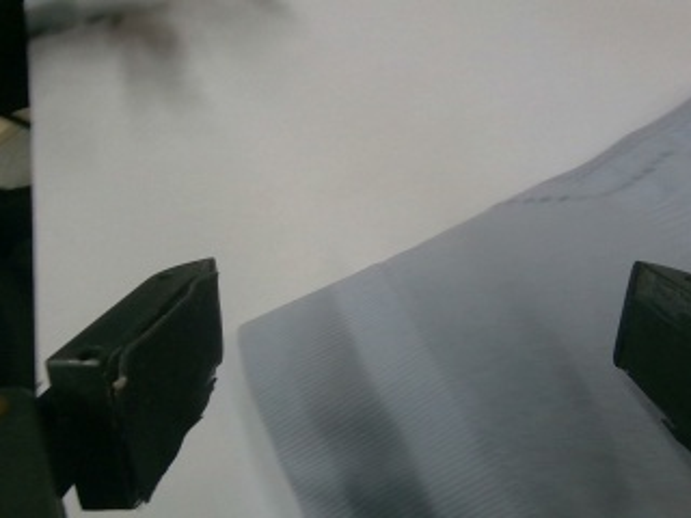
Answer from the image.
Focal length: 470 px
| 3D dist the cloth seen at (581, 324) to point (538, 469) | 5.0 cm. |
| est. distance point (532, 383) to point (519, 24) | 23.6 cm. |
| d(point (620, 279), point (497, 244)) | 4.6 cm. |
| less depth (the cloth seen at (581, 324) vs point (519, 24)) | The cloth seen at (581, 324). |
